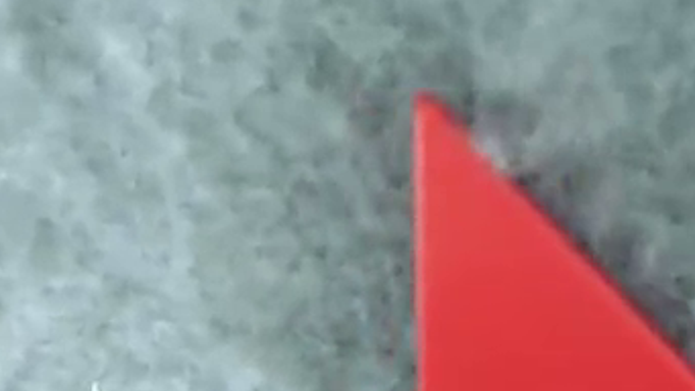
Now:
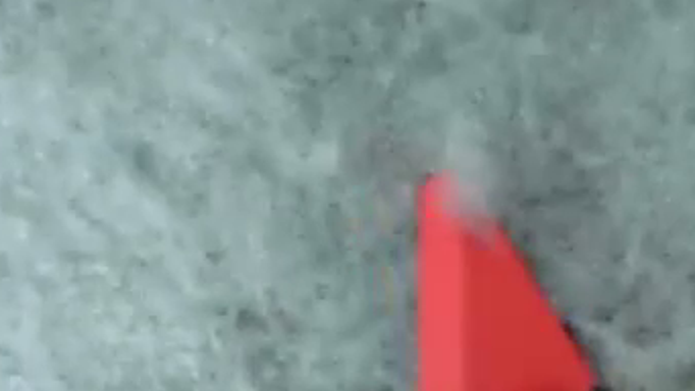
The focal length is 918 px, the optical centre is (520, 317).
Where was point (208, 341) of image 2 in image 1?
[380, 281]
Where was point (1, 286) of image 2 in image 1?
[151, 213]
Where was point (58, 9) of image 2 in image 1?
out of view
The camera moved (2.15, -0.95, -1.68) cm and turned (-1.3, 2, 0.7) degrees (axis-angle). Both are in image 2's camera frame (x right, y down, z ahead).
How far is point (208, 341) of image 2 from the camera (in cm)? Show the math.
In image 1: (380, 281)
Lens distortion: small
With the camera's turn undone = (380, 281) rotated by (1.3, -2, -0.7) degrees = (346, 262)
Parallax in x = 346 − 208 = 138 px
Pixels from centre = 346 − 520 = -174 px
Depth = (focal length × move right − pixels from centre × move ahead) / parallax = (918 × 2.15 − (-174) × (-1.68)) / 138 = (1973.7 − 292.32) / 138 = 1681.38 / 138 = 12.2 cm
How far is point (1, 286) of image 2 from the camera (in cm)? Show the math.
In image 1: (151, 213)
Lens distortion: small
With the camera's turn undone = (151, 213) rotated by (1.3, -2, -0.7) degrees = (111, 195)
Parallax in x = 111 − 1 = 110 px
Pixels from centre = 111 − 520 = -409 px
Depth = (focal length × move right − pixels from centre × move ahead) / parallax = (918 × 2.15 − (-409) × (-1.68)) / 110 = (1973.7 − 687.12) / 110 = 1286.58 / 110 = 11.7 cm
